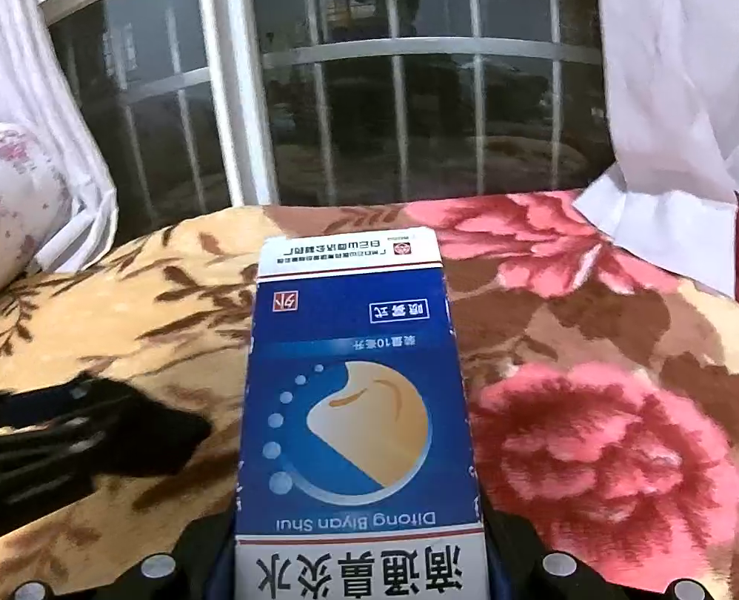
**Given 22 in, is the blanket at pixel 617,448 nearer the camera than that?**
Yes.

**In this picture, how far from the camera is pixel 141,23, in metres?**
It's about 0.556 m away.

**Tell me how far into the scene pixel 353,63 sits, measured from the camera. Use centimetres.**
Somewhere near 57.3 cm.

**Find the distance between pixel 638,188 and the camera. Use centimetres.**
About 43.0 cm from the camera.

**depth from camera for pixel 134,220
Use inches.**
29.0 in from the camera.

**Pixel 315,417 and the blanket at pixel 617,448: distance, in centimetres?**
Looks like 21.3 cm.

